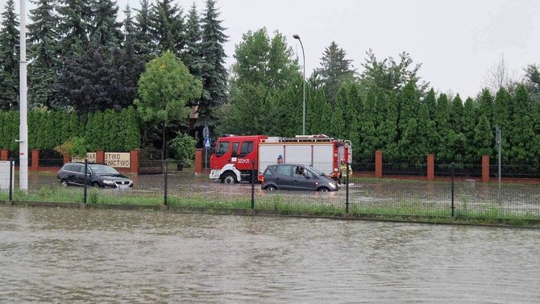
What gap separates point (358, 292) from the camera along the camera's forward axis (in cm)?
896

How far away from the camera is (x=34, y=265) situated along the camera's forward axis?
10.9 meters

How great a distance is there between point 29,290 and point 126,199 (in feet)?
43.6

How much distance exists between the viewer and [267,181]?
1140 inches

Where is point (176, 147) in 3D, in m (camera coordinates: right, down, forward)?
(-8.28, -0.43, 58.12)

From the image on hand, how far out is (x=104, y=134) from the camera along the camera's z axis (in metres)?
56.2

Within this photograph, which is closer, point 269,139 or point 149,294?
point 149,294

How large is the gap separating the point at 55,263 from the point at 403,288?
5.80 m

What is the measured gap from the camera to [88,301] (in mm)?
8352

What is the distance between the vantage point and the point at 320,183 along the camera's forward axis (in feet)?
92.1

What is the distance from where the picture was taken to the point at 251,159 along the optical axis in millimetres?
37812

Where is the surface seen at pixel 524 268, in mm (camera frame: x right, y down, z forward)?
(4264, 1946, 11047)

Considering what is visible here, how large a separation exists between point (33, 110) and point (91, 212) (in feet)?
145

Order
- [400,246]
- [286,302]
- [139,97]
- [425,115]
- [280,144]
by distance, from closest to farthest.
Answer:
[286,302] < [400,246] < [280,144] < [425,115] < [139,97]

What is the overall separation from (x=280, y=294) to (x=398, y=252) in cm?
459

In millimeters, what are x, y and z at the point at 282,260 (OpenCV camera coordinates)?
(222, 1917, 11695)

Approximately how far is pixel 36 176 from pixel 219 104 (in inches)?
1044

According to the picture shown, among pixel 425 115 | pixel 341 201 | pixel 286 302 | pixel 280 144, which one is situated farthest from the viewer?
pixel 425 115

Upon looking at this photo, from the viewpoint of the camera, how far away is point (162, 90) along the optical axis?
183 ft

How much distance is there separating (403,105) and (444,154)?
198 inches

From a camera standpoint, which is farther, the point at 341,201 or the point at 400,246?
the point at 341,201

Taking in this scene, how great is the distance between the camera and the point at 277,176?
28734mm

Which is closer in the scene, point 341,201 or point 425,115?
point 341,201
